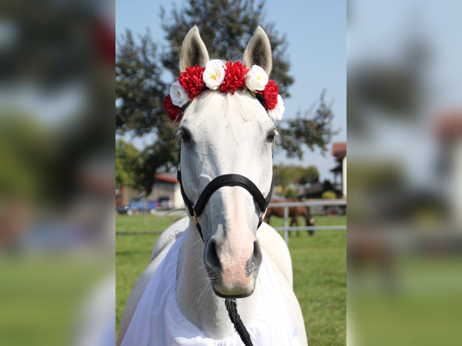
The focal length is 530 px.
Question: Before the grasp: does the halter noseband at 217,186 fit within a 40 cm grip aperture?
Answer: yes

Question: Tell me the distance from the camera to the flower crown. In centimeters, please. Number only.
Answer: 136

